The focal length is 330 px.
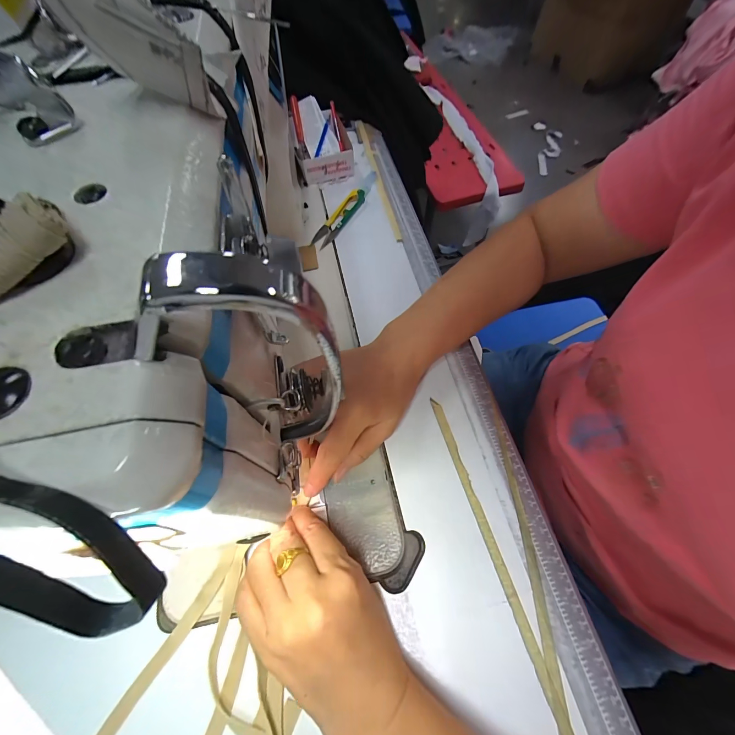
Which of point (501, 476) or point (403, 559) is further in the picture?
point (501, 476)

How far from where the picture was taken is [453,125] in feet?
3.168

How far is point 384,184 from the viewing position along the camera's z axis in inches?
17.28

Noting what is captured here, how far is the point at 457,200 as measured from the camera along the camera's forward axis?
86.4cm

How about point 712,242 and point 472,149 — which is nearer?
point 712,242

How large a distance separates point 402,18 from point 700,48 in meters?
1.193

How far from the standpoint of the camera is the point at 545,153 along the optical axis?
1.606m

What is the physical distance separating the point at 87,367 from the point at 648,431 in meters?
0.306

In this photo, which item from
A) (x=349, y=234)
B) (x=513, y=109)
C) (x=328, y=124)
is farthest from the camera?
(x=513, y=109)

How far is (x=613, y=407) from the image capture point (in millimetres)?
274

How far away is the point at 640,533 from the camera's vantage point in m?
0.254

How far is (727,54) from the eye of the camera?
128.7cm

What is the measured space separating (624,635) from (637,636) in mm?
13

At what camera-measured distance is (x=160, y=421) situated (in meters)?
0.066

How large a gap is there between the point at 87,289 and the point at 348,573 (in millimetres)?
180

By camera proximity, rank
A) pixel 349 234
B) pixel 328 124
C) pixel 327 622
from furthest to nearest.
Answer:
pixel 328 124 > pixel 349 234 > pixel 327 622

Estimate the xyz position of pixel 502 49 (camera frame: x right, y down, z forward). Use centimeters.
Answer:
(83.0, -195.5, 205.6)

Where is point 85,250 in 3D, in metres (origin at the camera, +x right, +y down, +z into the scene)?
(-0.069, -0.029, 0.082)

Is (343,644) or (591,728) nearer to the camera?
(343,644)

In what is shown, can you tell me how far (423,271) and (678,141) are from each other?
0.214m

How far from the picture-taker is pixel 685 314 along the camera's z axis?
20.1 cm

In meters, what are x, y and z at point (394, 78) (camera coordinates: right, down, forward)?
(0.046, -0.489, 0.566)

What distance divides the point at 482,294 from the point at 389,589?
0.259 metres
